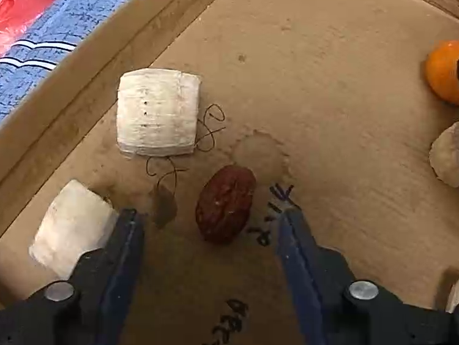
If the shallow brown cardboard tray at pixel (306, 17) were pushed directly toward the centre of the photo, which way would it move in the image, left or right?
Left
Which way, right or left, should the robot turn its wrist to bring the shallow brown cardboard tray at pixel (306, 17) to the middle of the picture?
Right
